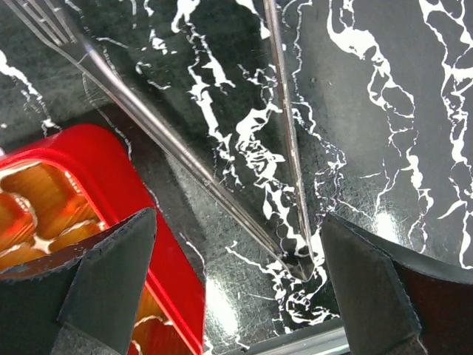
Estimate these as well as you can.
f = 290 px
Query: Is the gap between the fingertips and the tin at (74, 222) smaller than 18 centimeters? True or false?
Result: True
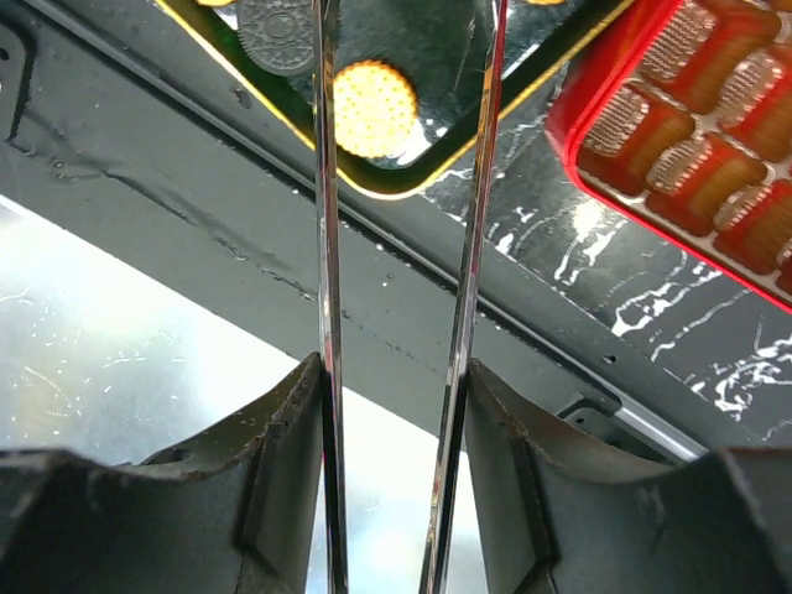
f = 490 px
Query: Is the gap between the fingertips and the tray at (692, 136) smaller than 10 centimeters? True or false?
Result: False
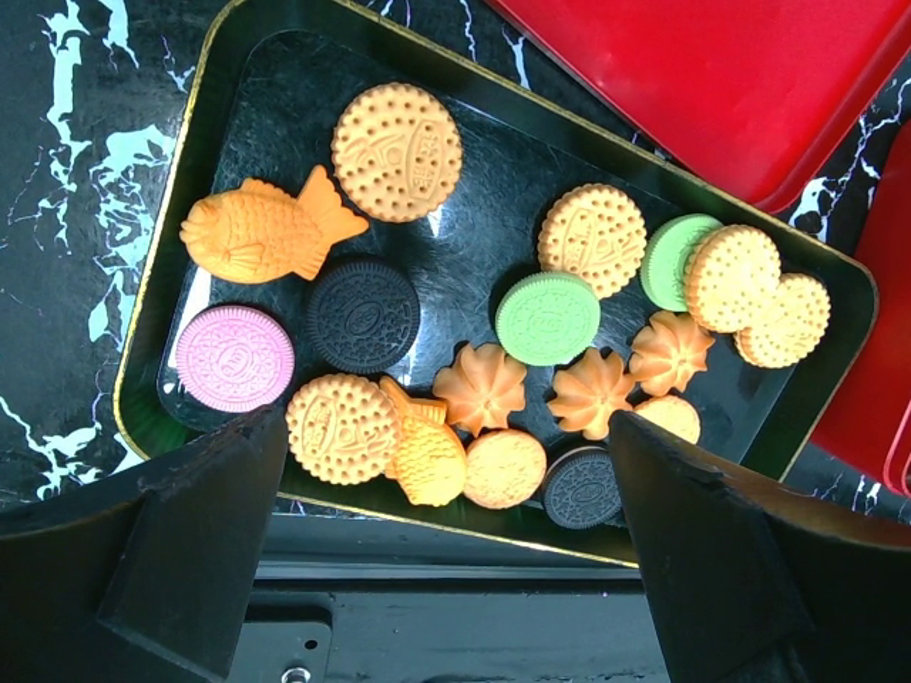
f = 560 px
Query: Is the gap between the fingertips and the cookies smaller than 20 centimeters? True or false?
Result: True
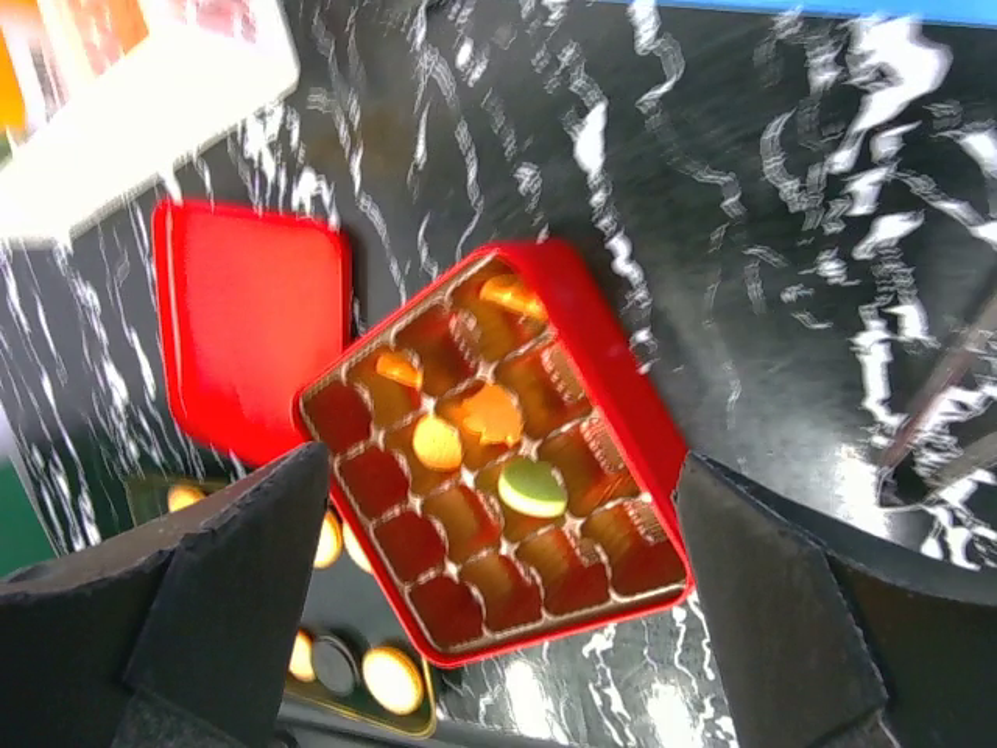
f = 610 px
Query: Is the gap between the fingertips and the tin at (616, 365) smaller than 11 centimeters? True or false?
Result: False
